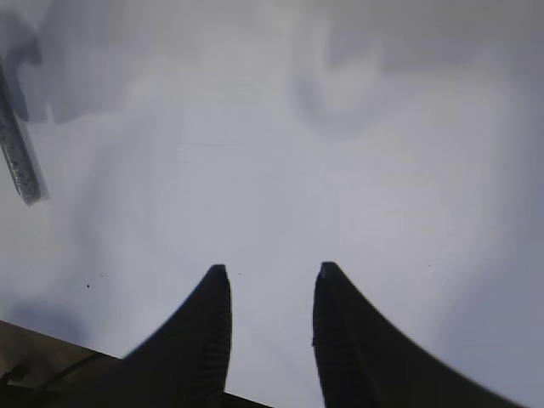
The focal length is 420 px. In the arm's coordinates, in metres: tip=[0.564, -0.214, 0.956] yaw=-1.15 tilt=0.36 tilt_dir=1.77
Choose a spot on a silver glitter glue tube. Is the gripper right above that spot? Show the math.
Silver glitter glue tube: pixel (14, 149)
Where the gripper would land: (351, 147)
Offset right in the picture ≈ -0.270 m
Offset up in the picture ≈ -0.023 m
Picture right, in the arm's axes = (cos(yaw), sin(yaw)) = (cos(-1.15), sin(-1.15)) = (0.408, -0.913)
Picture up, in the arm's axes = (-sin(yaw), cos(yaw)) = (0.913, 0.408)
Move = offset right * picture right + offset up * picture up = -0.270 * (0.408, -0.913) + (-0.023) * (0.913, 0.408) = (-0.131, 0.237) m
New position = tip + move = (0.564, -0.214) + (-0.131, 0.237) = (0.433, 0.023) m
Length of the move = sqrt((-0.131)^2 + 0.237^2) = 0.271 m
Lined up (within 0.02 m)? 0.271 >= 0.02, so no
